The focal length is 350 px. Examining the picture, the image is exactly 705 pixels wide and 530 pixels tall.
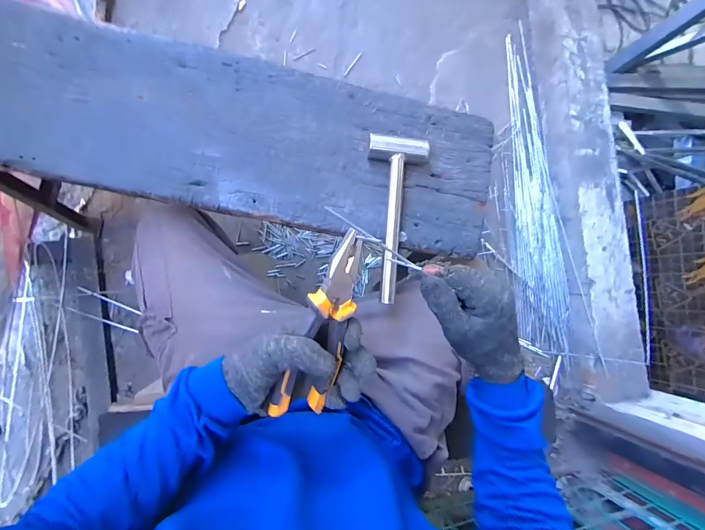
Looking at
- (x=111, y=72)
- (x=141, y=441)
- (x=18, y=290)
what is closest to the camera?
(x=141, y=441)

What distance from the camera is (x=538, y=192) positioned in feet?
3.445

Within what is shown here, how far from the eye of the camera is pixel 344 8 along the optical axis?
1.023 meters

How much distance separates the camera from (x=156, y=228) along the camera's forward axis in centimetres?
54.1

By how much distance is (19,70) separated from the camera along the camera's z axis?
499 mm

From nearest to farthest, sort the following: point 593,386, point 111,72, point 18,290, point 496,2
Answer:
point 111,72 → point 18,290 → point 593,386 → point 496,2

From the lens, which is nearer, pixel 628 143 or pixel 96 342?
pixel 96 342

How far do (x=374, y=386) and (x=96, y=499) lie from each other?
1.072 feet

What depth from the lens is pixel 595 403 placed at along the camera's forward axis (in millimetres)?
963

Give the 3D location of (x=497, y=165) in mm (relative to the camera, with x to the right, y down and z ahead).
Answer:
(434, -298, 1041)

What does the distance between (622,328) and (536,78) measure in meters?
0.786

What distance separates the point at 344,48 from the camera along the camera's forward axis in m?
1.011

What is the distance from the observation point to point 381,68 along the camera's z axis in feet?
3.344

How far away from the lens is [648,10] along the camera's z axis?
1.546 meters

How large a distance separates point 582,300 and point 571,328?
3.53 inches

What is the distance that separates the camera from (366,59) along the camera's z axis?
1016 mm

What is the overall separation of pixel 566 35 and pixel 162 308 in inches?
49.58

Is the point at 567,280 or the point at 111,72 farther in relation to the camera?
the point at 567,280

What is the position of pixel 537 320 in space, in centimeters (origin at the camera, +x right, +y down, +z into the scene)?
(53.4, 16.1, 100.8)

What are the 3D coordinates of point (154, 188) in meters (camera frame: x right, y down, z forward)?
(-0.290, -0.112, 0.511)

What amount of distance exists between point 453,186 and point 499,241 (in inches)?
20.50

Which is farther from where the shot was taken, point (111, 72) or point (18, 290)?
point (18, 290)

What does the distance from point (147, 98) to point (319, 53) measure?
626mm
